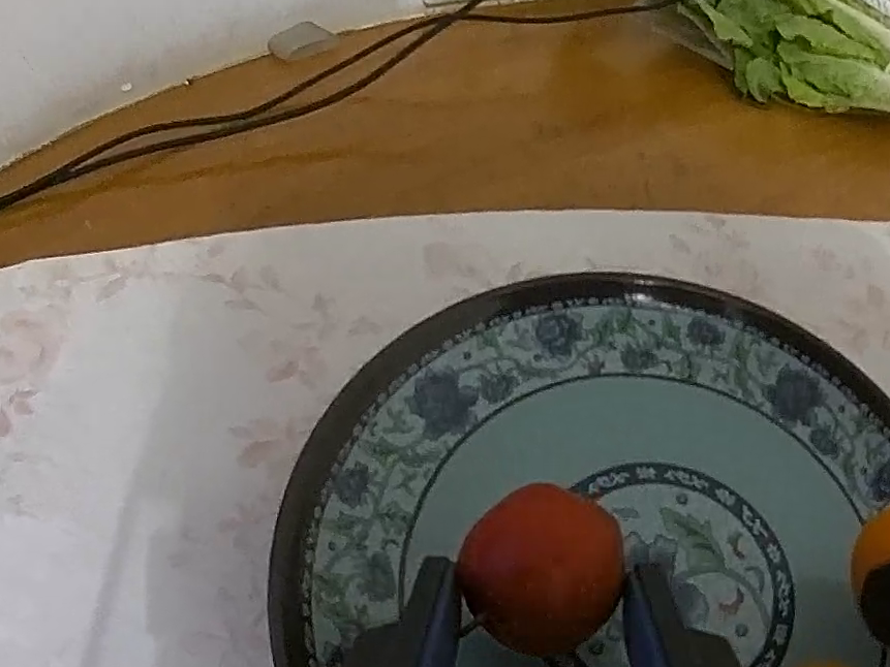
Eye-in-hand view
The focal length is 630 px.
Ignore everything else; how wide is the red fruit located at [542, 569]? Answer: approximately 30 mm
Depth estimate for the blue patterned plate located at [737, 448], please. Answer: approximately 167 mm
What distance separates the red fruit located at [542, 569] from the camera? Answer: approximately 105 mm
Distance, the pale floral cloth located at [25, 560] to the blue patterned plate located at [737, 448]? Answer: approximately 197 mm
